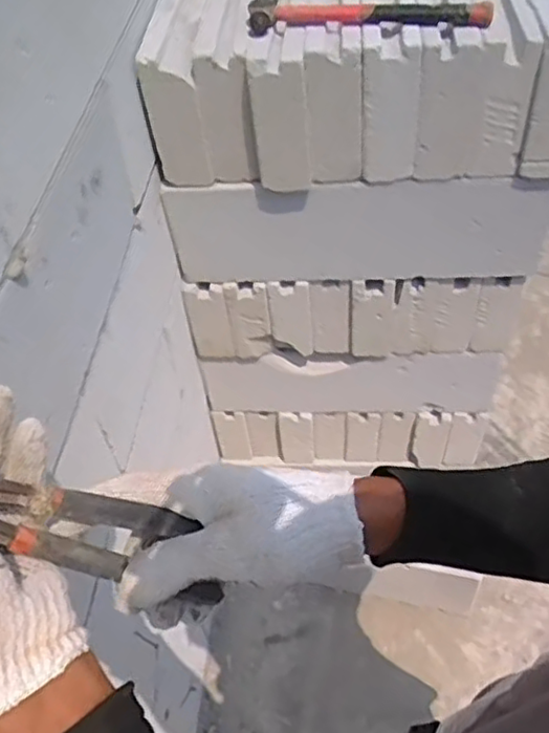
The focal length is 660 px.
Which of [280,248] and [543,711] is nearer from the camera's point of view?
[543,711]

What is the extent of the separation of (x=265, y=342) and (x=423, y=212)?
0.398 m

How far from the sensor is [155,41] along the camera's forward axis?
0.865m

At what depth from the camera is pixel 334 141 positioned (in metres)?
0.890

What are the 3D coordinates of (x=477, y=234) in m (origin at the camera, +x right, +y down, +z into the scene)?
(0.312, -0.203, 1.005)

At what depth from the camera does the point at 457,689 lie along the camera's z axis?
4.738 feet

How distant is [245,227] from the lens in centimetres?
103.8

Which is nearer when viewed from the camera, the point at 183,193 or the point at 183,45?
the point at 183,45

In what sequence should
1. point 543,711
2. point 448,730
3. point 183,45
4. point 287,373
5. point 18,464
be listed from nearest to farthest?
1. point 543,711
2. point 18,464
3. point 448,730
4. point 183,45
5. point 287,373

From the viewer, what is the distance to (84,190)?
2.333ft

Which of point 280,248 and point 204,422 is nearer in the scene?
point 280,248

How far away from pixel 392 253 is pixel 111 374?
0.494 m

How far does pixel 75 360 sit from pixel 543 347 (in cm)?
159.5

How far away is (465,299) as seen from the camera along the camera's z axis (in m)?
1.125

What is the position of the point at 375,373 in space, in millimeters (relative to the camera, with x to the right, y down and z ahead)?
(201, 14, 1309)

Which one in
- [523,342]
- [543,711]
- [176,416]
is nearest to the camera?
[543,711]

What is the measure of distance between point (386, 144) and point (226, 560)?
0.690 metres

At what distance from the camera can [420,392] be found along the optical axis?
4.393 feet

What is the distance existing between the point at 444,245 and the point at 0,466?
2.666 feet

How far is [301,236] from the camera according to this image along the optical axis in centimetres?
104.5

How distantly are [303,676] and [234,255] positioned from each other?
954mm

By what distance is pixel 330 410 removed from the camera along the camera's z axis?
1.411 m

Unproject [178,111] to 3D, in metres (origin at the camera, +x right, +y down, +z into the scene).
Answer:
(-0.128, -0.342, 0.884)
